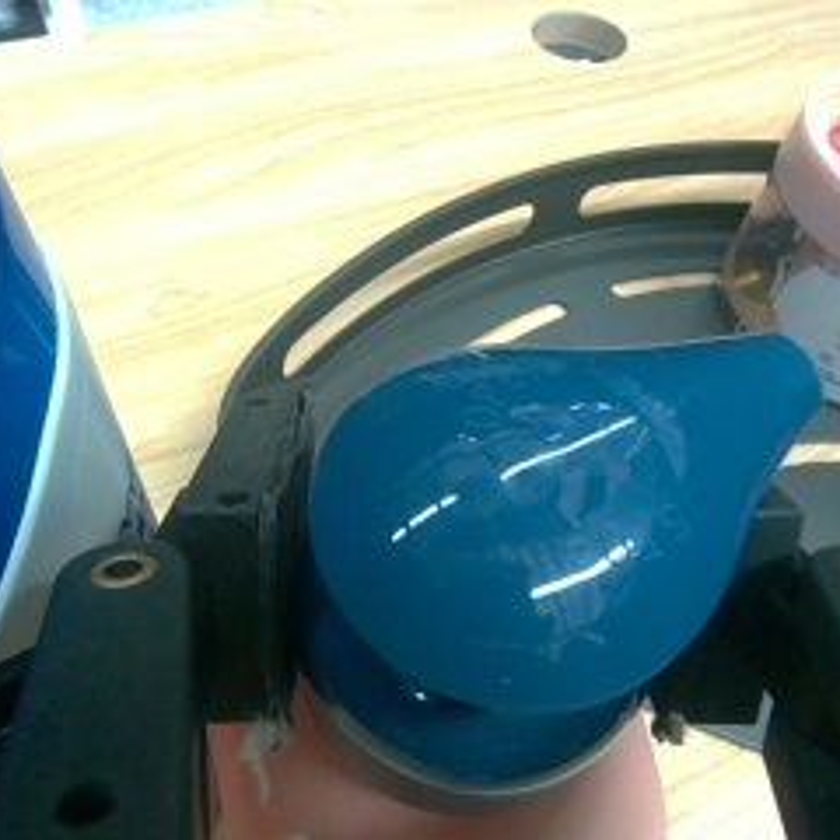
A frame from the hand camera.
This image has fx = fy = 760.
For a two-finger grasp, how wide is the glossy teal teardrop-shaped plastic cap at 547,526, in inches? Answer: approx. 1.8 inches
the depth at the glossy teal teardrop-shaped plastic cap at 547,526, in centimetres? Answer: approx. 7.2 centimetres
